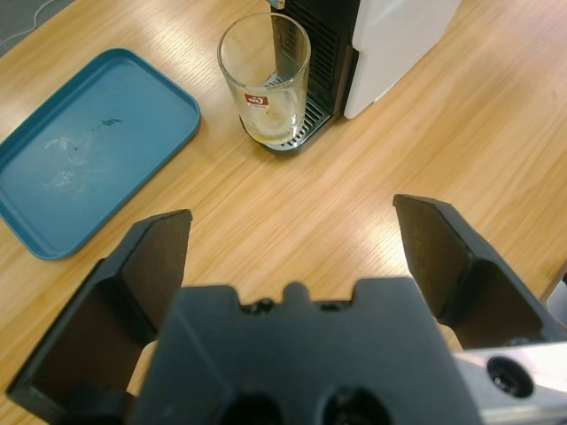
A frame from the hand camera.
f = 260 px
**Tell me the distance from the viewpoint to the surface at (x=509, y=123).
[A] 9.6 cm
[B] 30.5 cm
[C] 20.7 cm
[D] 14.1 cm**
B

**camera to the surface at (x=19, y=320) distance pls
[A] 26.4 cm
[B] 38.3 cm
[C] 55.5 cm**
A

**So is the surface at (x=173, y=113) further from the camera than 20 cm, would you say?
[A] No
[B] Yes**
B

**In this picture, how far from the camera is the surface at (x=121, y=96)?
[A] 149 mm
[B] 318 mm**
B

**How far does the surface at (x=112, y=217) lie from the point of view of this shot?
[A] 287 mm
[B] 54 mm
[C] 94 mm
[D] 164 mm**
A

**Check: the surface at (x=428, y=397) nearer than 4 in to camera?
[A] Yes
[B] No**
A

